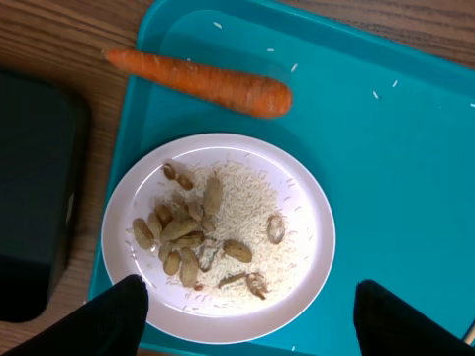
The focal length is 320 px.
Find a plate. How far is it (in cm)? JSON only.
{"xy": [204, 319], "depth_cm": 28.9}
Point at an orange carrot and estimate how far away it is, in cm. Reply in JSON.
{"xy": [252, 94], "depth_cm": 22.0}
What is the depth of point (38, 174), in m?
0.250
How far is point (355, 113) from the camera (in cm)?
25.6
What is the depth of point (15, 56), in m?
0.231
